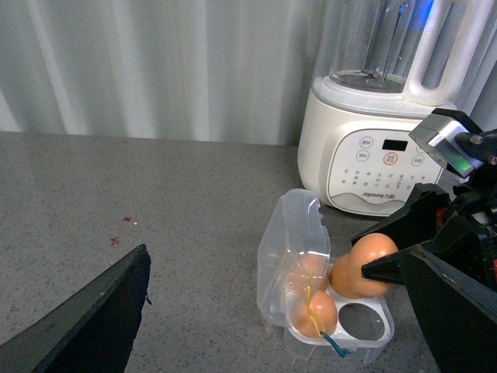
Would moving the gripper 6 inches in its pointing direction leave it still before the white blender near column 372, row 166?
Yep
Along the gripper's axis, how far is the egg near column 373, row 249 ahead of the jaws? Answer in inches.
5.0 inches more.
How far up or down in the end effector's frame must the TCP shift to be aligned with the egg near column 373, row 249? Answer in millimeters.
The TCP, moving up or down in the gripper frame to center on the egg near column 373, row 249, needs to go 106 millimeters down.
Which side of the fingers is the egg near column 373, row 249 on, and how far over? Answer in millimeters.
99 millimeters right to line up with the egg near column 373, row 249.
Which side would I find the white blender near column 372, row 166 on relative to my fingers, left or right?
Confirmed: right.
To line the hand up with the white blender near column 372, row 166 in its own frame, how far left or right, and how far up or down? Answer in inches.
The sideways and vertical offset from the gripper's axis to the white blender near column 372, row 166 is 6.3 inches right and 4.3 inches down.
